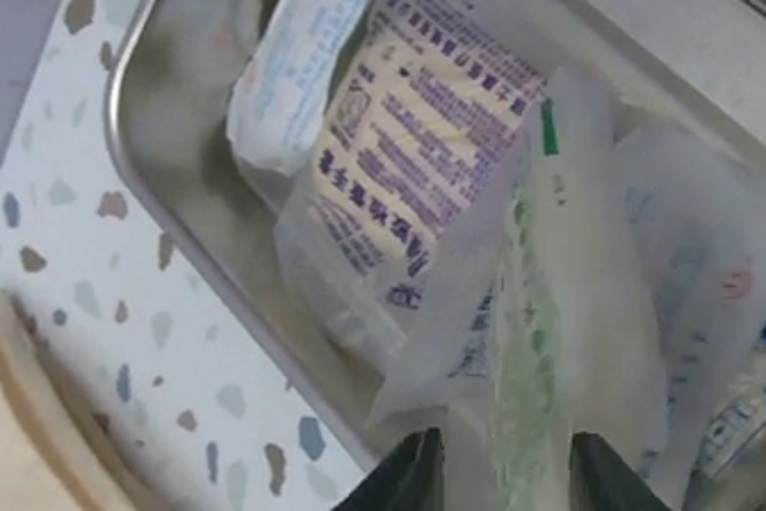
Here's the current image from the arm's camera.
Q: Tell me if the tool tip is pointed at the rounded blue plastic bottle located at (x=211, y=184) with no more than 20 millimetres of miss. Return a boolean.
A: Rounded blue plastic bottle not visible.
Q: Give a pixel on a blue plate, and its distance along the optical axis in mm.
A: Not visible.
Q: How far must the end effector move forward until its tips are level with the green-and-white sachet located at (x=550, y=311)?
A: 32 millimetres.
